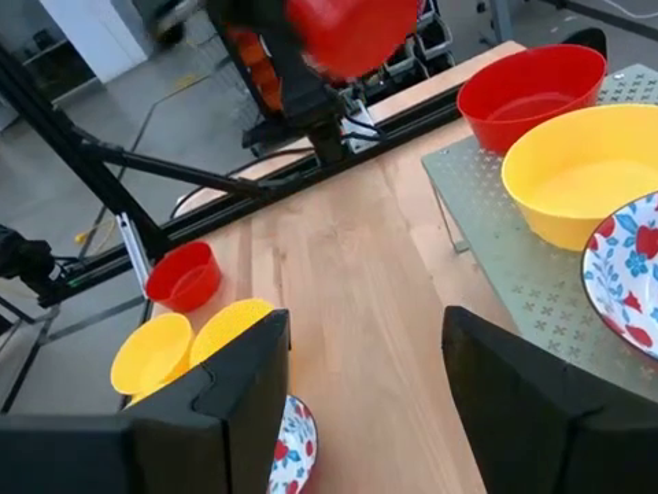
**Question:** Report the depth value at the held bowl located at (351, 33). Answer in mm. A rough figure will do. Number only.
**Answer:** 341

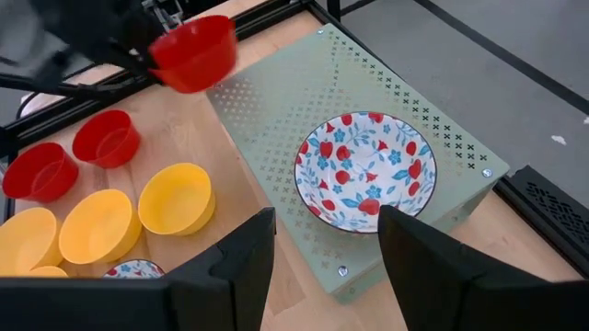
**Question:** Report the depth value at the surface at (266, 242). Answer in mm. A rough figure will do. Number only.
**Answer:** 85

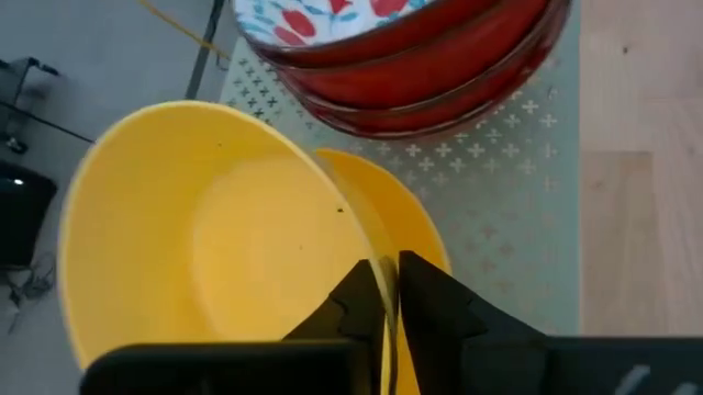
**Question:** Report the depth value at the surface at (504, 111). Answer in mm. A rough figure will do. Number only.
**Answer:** 172

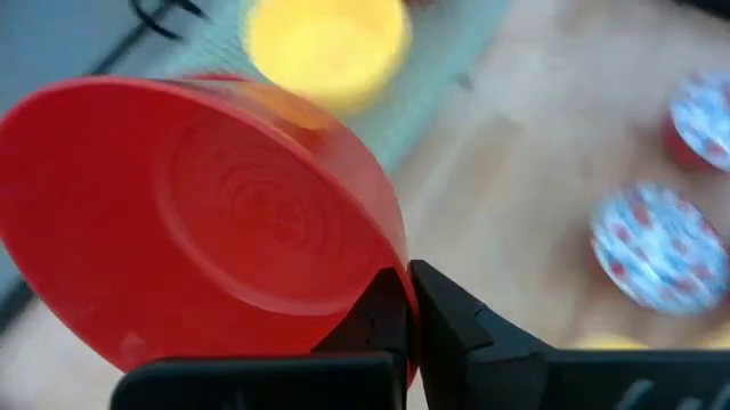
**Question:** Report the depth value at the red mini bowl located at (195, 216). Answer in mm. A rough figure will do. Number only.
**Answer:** 137

